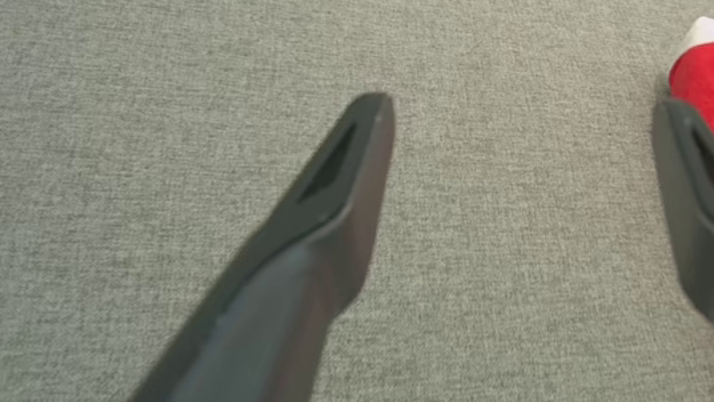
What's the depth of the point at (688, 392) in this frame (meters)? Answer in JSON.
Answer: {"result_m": 0.204}
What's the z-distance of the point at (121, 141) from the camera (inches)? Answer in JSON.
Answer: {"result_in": 8.5}
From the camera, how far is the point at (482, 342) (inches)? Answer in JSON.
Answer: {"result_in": 8.0}
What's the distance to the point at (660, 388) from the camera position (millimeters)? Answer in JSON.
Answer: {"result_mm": 204}
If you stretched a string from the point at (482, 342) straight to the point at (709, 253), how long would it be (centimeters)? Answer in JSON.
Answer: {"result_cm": 12.9}
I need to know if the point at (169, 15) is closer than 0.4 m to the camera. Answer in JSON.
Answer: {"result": true}
